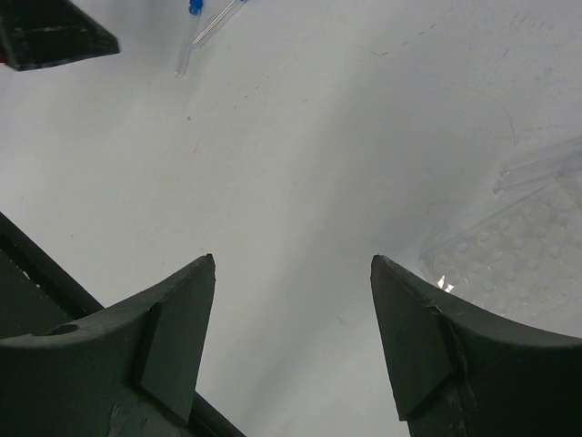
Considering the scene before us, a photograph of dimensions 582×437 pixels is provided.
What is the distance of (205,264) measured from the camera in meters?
0.139

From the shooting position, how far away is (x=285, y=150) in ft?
1.161

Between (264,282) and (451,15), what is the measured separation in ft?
0.979

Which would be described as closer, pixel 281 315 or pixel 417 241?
pixel 417 241

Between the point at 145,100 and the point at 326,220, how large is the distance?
25.7 cm

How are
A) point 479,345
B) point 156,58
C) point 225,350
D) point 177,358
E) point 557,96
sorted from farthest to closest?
1. point 156,58
2. point 225,350
3. point 557,96
4. point 177,358
5. point 479,345

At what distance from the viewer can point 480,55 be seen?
299 millimetres

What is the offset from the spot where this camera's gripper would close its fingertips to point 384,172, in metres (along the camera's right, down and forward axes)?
(0.082, -0.061, 0.173)

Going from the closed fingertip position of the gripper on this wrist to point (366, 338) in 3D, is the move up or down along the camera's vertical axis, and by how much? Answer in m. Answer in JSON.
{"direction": "down", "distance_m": 0.091}

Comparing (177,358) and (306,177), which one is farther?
(306,177)

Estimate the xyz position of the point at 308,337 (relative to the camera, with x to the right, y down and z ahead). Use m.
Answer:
(0.013, 0.112, 0.343)

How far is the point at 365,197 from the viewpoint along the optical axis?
32.8 centimetres

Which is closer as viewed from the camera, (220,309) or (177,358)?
(177,358)

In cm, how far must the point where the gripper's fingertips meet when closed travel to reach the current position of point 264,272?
21.5

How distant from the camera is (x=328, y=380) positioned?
1.104 ft

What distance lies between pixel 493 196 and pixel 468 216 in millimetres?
25

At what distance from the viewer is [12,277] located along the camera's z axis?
472 mm

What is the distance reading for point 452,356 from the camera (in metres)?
0.073

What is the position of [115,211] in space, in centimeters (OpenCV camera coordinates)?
(-21.5, -1.1, 42.3)

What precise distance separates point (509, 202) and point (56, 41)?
1.231ft

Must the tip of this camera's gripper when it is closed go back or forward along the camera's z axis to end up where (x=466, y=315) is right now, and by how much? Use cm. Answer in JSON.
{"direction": "back", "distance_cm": 6.7}

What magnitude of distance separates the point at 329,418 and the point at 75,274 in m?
0.347

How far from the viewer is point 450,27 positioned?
1.005 feet

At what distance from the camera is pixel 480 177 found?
29.7 centimetres

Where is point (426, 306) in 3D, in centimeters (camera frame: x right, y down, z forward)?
(3.3, 2.2, 8.9)

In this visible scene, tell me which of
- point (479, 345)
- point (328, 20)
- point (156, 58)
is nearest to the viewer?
point (479, 345)

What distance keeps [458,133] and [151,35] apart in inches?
13.94
